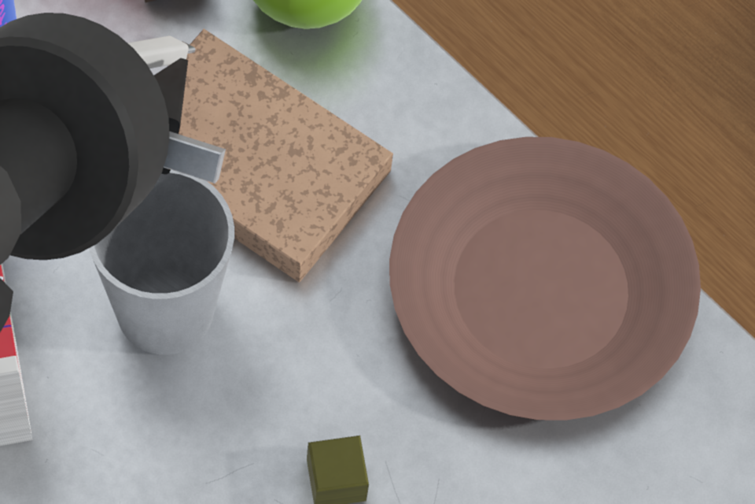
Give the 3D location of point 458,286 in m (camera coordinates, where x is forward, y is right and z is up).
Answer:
(1.315, 0.045, -0.019)

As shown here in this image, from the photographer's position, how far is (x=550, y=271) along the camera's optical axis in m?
1.32

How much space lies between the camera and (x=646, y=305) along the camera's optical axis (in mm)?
1312

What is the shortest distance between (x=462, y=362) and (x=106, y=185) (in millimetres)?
500

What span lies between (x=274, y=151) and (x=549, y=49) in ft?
3.95

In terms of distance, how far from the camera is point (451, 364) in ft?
4.20

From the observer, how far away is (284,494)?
126.0 cm

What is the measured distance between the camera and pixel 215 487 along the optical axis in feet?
4.13

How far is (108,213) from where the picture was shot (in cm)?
81.6

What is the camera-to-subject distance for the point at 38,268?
131.0 cm

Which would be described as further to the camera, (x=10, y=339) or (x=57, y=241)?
(x=10, y=339)

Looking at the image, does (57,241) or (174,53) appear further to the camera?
(174,53)

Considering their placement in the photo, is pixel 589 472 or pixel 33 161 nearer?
pixel 33 161

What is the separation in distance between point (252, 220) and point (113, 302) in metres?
0.10

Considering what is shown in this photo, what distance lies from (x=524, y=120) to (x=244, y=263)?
1.17m

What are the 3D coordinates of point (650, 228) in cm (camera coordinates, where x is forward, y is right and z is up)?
(132.6, 15.4, 1.3)

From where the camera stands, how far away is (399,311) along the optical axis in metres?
1.29

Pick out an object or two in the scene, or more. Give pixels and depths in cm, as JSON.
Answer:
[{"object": "box", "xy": [278, 156], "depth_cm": 132.3}, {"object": "plate", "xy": [544, 278], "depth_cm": 132.1}]
